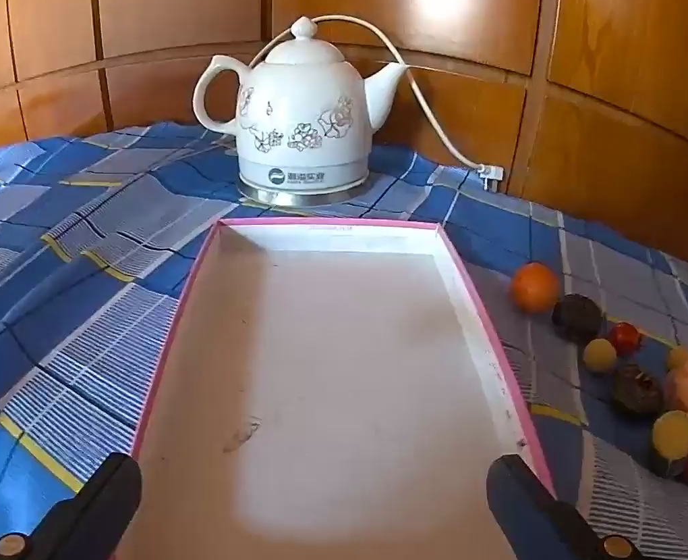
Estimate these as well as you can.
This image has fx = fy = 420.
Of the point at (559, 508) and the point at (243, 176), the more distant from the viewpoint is the point at (243, 176).
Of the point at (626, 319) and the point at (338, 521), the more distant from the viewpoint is the point at (626, 319).
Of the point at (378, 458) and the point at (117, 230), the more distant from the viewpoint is the point at (117, 230).
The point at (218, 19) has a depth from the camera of 544 mm.
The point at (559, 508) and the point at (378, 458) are 132 mm apart.
